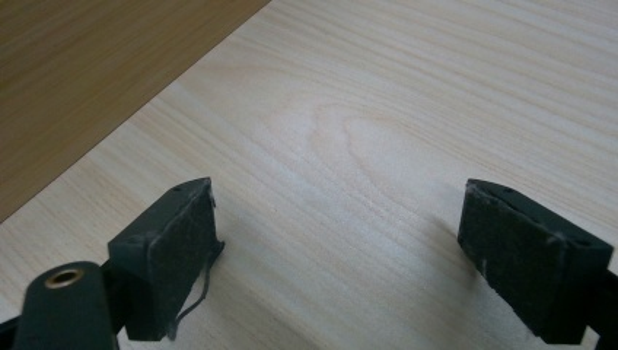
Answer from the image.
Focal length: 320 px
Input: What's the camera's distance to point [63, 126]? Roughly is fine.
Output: 11cm.
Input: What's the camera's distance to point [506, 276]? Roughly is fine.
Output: 7cm.
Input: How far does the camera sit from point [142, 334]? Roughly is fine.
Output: 6cm.
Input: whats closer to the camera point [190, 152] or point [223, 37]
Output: Point [190, 152].
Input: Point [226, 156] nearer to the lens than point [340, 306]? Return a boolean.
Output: False
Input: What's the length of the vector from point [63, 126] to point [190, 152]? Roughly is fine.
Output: 4cm.
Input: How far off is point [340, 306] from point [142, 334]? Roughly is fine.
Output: 5cm.
